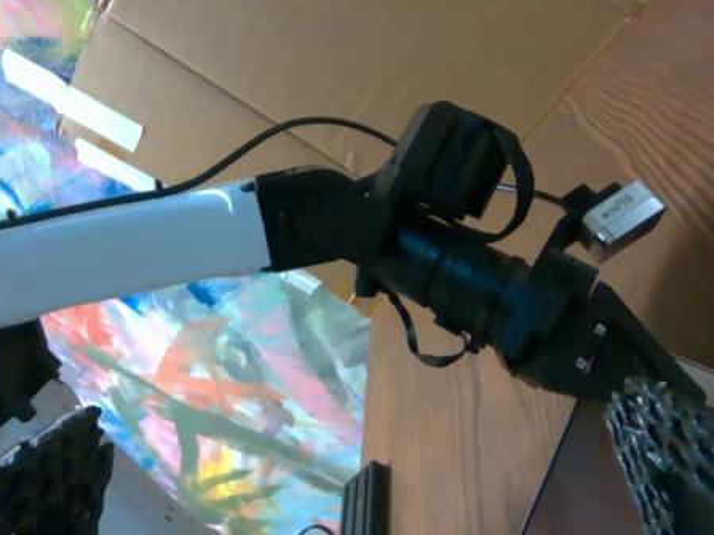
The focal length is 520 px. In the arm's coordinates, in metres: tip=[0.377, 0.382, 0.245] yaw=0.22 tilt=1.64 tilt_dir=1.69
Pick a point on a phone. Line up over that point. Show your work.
Phone: at (583, 503)
Going straight down, the gripper lands: below the image
Offset right in the image ≈ -0.067 m
Offset up in the image ≈ 0.187 m
Image right, in the arm's axes = (cos(yaw), sin(yaw)) = (cos(0.22), sin(0.22)) = (0.976, 0.218)
Image up, in the arm's axes = (-sin(yaw), cos(yaw)) = (-0.218, 0.976)
Move = offset right × image right + offset up × image up = -0.067 × (0.976, 0.218) + 0.187 × (-0.218, 0.976) = (-0.106, 0.168) m
Goal = tip + move = (0.377, 0.382) + (-0.106, 0.168) = (0.271, 0.550) m
Distance to move = √((-0.106)² + 0.168²) = 0.199 m
Lined up to begin with (within 0.02 m)? 0.199 ≥ 0.02, so no
